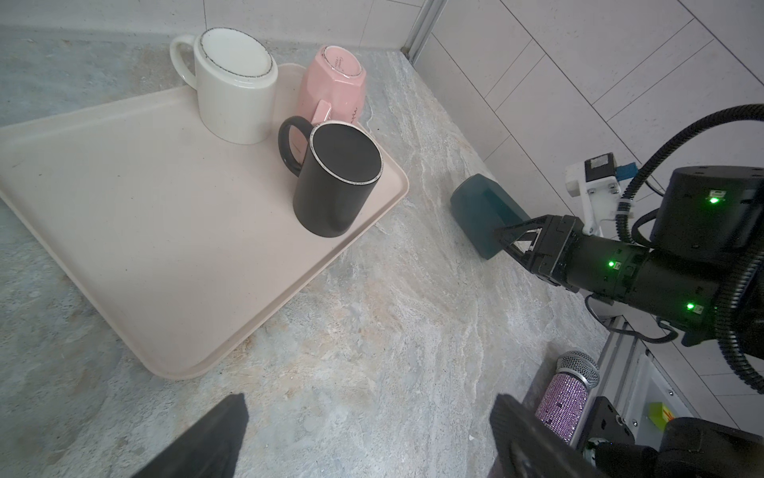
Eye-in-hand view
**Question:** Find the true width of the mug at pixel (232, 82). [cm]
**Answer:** 9.3

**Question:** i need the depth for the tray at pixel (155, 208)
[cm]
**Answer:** 26.3

